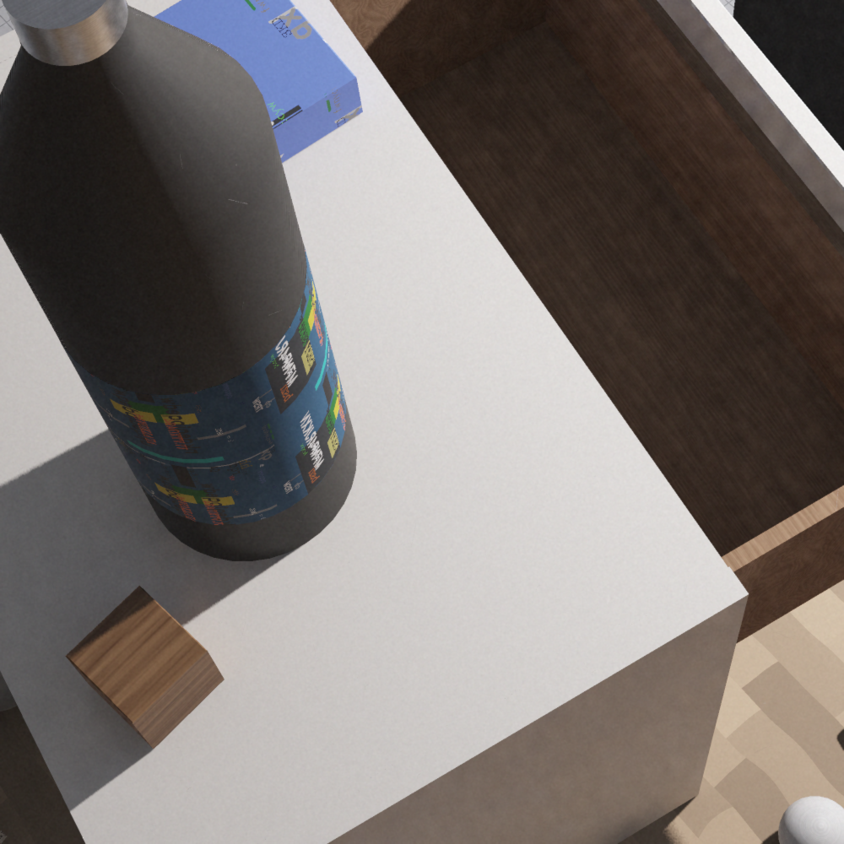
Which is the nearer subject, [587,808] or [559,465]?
[559,465]

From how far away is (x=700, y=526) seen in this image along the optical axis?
0.90 meters

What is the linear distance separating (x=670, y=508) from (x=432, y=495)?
0.10 metres

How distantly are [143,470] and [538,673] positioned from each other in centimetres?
17.0

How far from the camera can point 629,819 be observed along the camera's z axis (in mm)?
971

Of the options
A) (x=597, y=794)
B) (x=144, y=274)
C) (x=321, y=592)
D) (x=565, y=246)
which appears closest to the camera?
(x=144, y=274)

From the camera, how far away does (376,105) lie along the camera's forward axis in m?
0.83

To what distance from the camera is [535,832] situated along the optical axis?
2.864 feet

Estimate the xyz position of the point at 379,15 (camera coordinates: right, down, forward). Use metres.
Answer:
(-0.022, -0.208, 0.946)

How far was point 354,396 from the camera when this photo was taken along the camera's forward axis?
76.8 centimetres

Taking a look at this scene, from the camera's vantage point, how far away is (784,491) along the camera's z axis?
902mm

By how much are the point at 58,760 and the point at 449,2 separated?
0.46 meters

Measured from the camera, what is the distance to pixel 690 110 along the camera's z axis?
0.90 metres

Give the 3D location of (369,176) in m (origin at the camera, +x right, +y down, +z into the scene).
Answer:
(-0.023, -0.108, 0.812)

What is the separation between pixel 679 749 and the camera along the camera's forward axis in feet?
2.93

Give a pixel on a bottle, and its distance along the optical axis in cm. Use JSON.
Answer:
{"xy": [175, 272], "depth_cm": 53.3}

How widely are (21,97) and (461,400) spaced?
0.30 m

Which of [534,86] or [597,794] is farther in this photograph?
[534,86]
